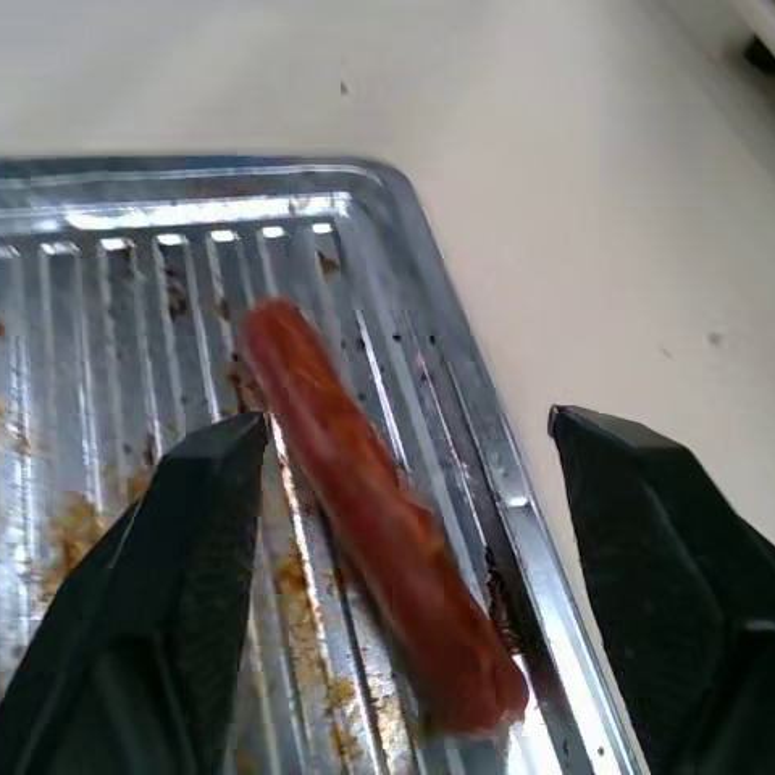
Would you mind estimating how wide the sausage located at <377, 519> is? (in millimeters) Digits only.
17
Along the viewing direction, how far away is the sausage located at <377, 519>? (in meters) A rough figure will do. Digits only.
0.12
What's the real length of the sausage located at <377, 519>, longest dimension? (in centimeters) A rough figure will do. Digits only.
10
